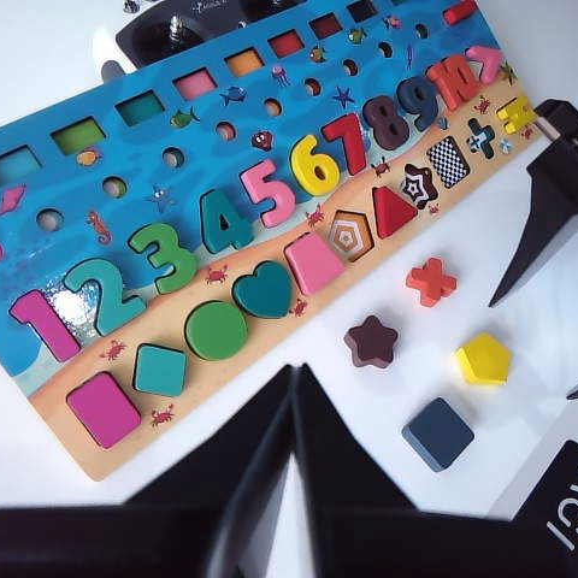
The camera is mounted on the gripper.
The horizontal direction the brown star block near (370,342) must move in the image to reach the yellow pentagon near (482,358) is right.
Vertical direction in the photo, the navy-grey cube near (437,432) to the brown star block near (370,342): up.
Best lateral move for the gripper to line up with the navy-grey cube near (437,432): right.
